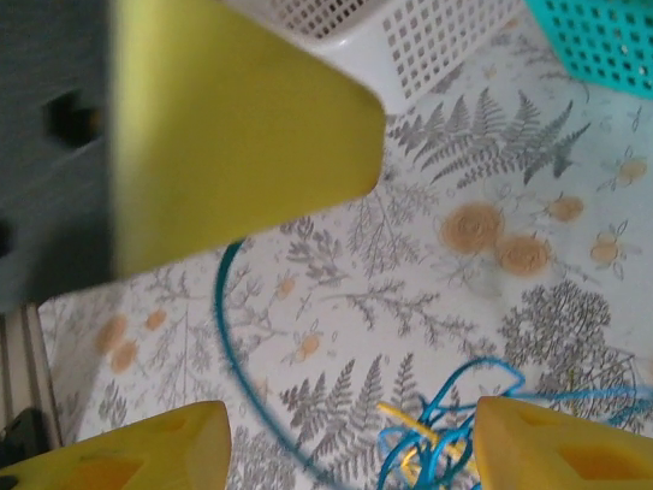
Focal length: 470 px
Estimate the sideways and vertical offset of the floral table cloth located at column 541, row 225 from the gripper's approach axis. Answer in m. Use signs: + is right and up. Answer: [0.118, -0.037]
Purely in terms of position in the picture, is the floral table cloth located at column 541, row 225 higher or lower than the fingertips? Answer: higher
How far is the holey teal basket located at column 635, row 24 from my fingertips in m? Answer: 0.258
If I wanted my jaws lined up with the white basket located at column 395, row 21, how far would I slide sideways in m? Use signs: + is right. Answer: 0.035
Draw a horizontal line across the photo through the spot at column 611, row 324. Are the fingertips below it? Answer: yes
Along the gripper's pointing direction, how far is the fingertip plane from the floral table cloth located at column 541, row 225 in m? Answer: 0.189
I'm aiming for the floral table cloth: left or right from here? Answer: right
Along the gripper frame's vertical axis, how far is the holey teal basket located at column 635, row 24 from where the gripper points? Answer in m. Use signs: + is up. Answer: 0.073
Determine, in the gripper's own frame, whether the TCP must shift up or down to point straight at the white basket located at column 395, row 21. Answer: up
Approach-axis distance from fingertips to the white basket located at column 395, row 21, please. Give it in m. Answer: 0.288
